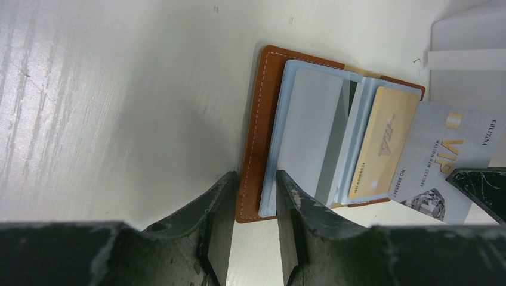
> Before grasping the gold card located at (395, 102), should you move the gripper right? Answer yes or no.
yes
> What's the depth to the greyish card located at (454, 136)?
I'd say 182 millimetres.
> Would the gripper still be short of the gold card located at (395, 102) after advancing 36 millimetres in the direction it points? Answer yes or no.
yes
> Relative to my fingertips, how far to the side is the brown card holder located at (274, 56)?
I'd say 11 millimetres to the right.
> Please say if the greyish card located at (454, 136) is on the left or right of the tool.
The answer is right.
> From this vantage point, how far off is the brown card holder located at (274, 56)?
The brown card holder located at (274, 56) sits about 133 millimetres away.
